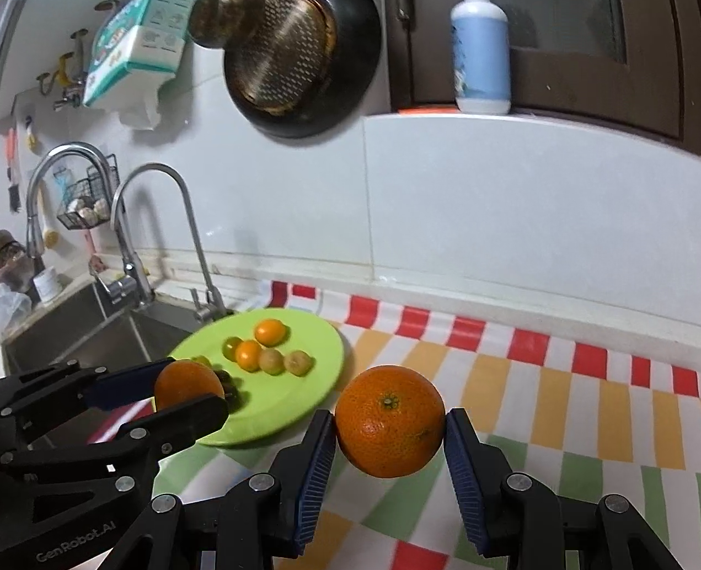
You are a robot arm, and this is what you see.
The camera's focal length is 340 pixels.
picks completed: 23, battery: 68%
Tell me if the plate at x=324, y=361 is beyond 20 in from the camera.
no
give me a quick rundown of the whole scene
It's a kitchen counter with a striped, multicoloured covering, next to a metal sink with two curved faucets. A plate of small round fruits sits near the sink, and a black gripper is in the foreground with an orange between its jaws. A pan hangs on the tiled wall, and a bottle stands on a ledge by a dark cabinet.
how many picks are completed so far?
23 picks are completed so far.
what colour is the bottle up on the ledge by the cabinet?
The bottle is light blue with a white top.
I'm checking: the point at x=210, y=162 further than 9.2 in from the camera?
yes
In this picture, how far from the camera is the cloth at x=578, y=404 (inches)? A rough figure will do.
approximately 10 in
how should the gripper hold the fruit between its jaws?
Gently, without squeezing hard.
